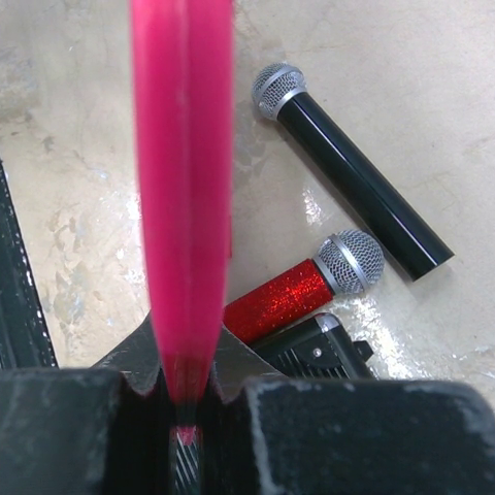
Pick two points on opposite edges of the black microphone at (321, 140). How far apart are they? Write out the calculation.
Actual size ≈ 22.2 cm
Endpoints: (262, 70), (430, 270)
Size in pixels = √((430 − 262)² + (270 − 70)²) = 261 px
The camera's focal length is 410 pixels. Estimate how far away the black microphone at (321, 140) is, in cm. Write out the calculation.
Depth = focal length × actual size / size in pixels = 410 × 22.2 / 261 = 34.9 cm
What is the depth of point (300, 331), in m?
0.294
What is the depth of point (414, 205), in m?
0.339
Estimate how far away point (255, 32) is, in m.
0.432
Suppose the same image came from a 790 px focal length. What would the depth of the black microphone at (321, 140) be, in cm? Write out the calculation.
Depth = focal length × actual size / size in pixels = 790 × 22.2 / 261 = 67.2 cm
